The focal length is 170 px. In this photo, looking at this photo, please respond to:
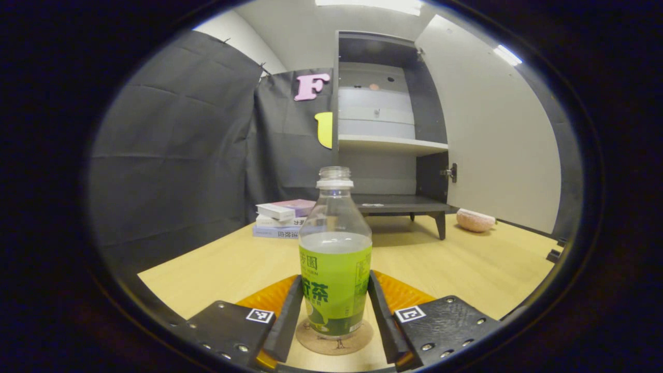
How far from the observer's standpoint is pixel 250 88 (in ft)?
3.33

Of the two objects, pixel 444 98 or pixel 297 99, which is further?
pixel 297 99

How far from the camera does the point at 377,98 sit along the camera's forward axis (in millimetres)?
679

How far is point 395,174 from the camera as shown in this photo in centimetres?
67.5

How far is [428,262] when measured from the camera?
319 mm

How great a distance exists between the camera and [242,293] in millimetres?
211

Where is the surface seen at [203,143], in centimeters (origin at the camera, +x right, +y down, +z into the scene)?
(-70.8, -28.3, 68.6)

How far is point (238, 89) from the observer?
0.88 m

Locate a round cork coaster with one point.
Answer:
[357, 339]

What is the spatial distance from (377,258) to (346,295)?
0.32 m

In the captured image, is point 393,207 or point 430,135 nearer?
point 393,207

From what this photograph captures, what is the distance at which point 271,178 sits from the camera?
3.454 ft

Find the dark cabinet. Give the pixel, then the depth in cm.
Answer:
(383, 129), 68.9 cm

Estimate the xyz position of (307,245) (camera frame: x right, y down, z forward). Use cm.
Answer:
(-1.6, 4.5, 10.8)

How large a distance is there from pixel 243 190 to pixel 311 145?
565 millimetres

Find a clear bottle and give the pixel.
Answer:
[335,269]

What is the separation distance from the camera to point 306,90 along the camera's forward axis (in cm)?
112.5

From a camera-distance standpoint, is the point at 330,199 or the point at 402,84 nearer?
the point at 330,199

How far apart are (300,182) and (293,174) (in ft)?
0.22

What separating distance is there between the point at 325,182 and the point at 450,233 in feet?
2.00
